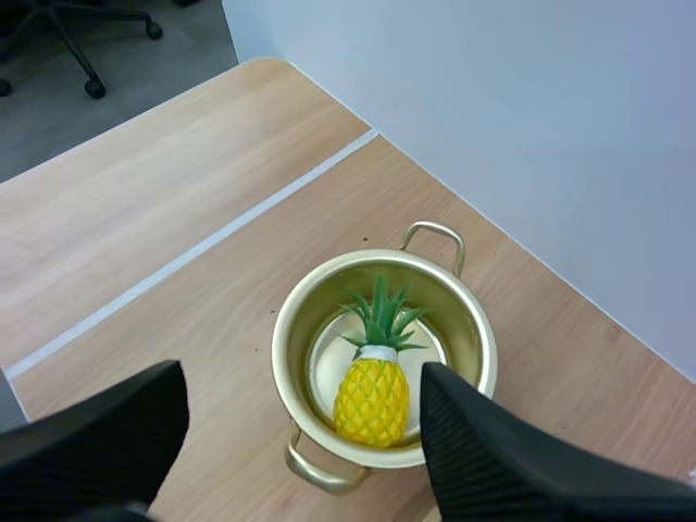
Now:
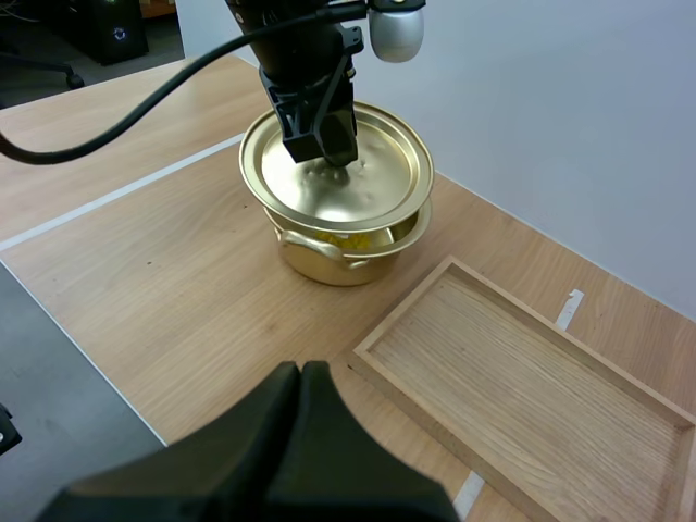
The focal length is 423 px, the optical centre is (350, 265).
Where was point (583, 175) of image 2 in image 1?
out of view
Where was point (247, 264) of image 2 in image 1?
[265, 405]
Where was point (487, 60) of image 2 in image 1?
[613, 142]
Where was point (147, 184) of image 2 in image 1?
[166, 277]
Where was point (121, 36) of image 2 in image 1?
out of view
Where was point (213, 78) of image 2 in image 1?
[255, 101]
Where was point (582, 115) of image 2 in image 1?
out of view
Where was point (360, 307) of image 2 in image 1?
[393, 479]
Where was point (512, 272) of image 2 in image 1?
[607, 428]
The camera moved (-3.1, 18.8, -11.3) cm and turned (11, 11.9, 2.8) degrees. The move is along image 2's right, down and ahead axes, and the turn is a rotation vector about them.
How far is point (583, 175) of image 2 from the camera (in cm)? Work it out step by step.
In image 1: out of view, so can't triangulate
Estimated depth ≈ 45.1 cm
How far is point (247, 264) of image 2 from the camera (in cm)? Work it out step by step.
In image 1: (265, 405)
Lens distortion: small
With the camera's turn undone = (265, 405) rotated by (-11, -11.9, -2.8) degrees = (165, 524)
Disparity in y = 524 − 264 = 260 px
Pixels from centre = 524 − 265 = 259 px
Depth = (focal length × move down − pixels from centre × move ahead) / disparity = (423 × 18.8 − 259 × (-11.3)) / 260 = (7952.4 − (-2926.7)) / 260 = 10879.1 / 260 = 41.8 cm
